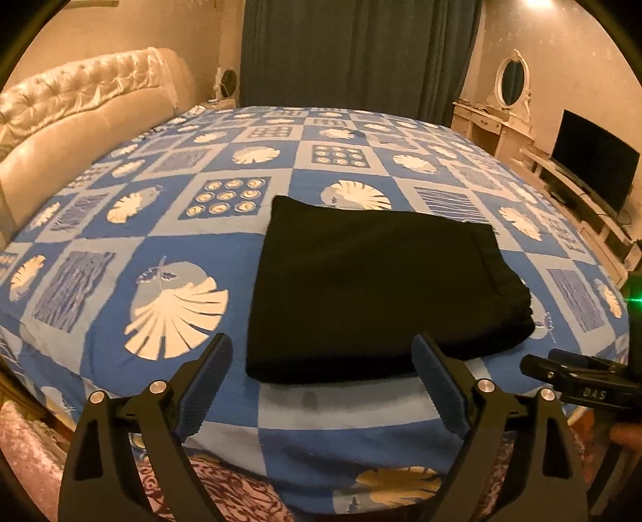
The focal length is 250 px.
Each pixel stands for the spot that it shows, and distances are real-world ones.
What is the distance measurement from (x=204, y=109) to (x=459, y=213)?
1.654 metres

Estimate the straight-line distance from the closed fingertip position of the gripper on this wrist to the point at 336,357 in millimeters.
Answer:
46

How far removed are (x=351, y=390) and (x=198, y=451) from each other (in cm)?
14.0

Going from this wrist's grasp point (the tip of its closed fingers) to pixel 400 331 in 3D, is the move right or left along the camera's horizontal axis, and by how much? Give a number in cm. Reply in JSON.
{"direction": "right", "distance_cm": 6.1}

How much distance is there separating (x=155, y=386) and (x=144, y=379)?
16.2cm

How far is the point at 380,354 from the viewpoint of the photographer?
0.168m

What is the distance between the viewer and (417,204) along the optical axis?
440 mm

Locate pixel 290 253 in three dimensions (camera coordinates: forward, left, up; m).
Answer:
(0.244, 0.031, 0.015)

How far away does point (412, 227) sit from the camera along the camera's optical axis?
0.274 metres

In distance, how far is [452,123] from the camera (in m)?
2.463

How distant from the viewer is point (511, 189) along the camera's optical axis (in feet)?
2.031

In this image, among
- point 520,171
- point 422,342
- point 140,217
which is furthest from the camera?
point 520,171

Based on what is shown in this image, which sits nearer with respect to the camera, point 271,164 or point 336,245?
point 336,245

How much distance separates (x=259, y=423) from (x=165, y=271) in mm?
219

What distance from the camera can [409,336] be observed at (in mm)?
177

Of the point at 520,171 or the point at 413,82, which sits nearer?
the point at 520,171

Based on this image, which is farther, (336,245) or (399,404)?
(336,245)

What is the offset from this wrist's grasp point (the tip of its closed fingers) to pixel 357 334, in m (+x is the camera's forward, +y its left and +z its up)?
(0.048, -0.027, -0.014)

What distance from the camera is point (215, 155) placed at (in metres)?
0.582

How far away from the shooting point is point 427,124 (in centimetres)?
132.3

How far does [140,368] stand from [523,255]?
60.5 centimetres

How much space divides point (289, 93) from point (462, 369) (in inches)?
120.63

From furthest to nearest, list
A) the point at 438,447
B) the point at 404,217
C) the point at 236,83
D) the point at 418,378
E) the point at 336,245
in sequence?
the point at 236,83, the point at 404,217, the point at 336,245, the point at 418,378, the point at 438,447

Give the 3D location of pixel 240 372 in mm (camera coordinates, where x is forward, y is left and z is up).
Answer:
(190, 69, -89)

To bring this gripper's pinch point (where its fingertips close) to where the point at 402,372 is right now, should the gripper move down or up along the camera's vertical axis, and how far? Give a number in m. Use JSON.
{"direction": "down", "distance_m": 0.056}

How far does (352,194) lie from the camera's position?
44.0cm

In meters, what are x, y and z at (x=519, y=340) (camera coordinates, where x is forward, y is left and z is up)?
(0.208, -0.228, -0.083)
